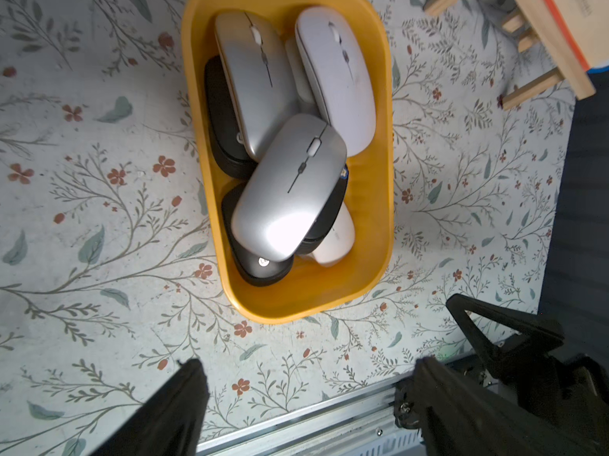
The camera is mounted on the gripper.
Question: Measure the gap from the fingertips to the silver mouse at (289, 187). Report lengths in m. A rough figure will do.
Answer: 0.11 meters

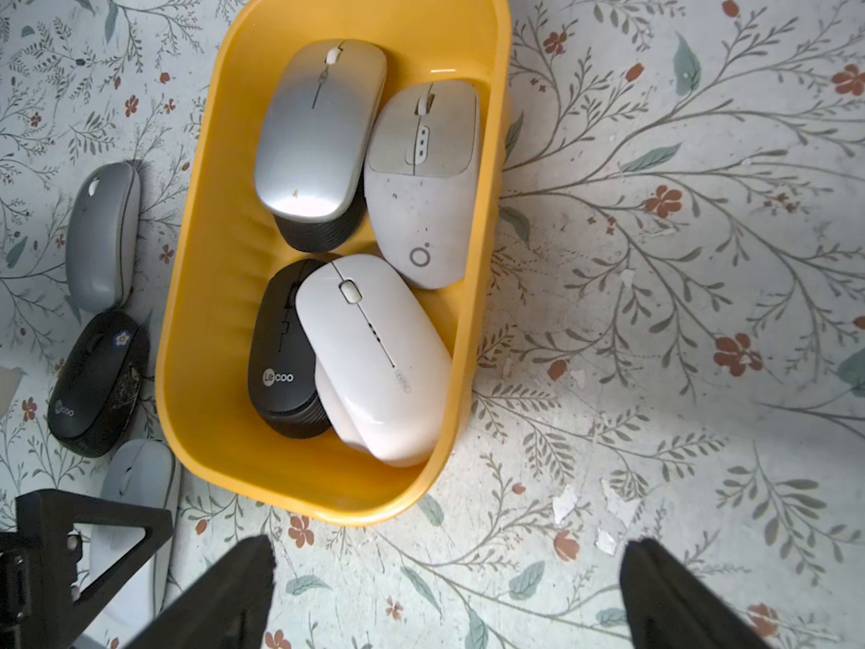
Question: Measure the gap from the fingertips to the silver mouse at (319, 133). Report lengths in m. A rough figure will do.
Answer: 0.20 meters

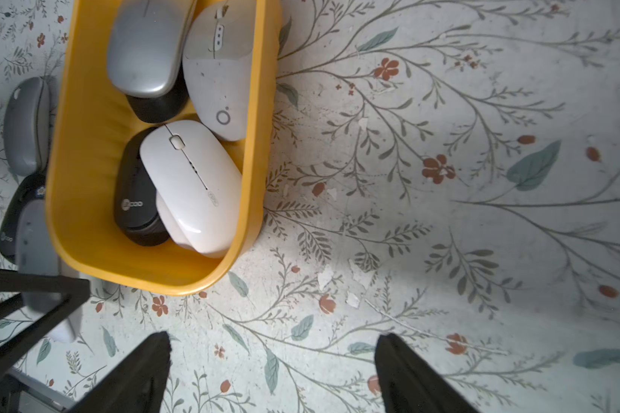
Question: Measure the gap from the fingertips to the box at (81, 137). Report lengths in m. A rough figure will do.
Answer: 0.22 meters

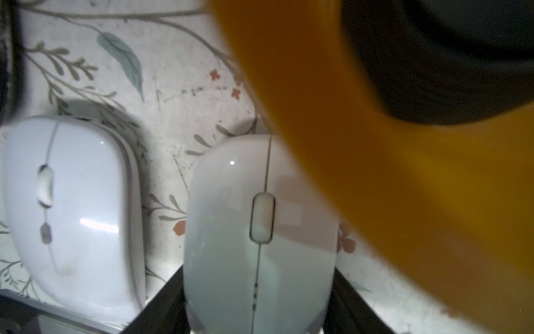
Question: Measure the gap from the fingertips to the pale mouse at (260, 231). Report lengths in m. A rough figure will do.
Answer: 0.04 meters

